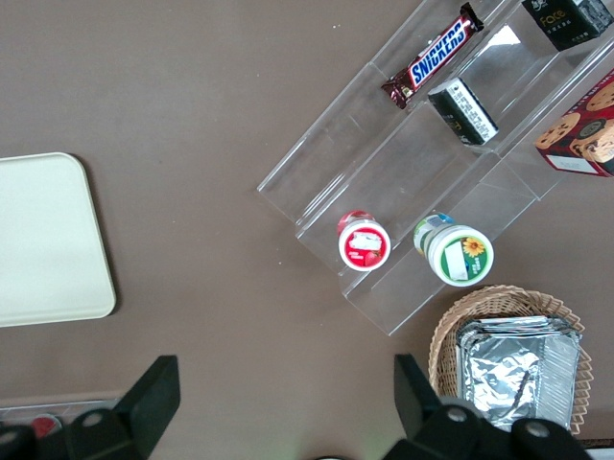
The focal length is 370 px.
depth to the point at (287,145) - 0.537 m
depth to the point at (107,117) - 0.533 m
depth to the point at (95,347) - 0.620 m
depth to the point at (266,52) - 0.508 m
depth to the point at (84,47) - 0.512 m
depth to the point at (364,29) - 0.499 m
